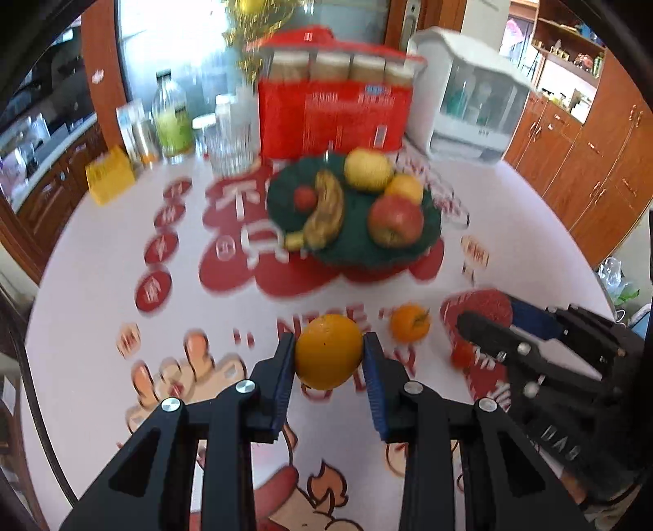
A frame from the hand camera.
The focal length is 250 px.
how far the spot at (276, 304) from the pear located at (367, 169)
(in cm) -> 21.3 centimetres
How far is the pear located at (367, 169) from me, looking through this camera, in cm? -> 31.6 centimetres
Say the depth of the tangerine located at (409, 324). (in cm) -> 21.5 centimetres
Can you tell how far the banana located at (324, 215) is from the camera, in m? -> 0.272 metres
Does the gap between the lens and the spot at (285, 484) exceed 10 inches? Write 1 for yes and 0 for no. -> 0
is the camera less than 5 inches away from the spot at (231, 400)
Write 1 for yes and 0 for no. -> 1
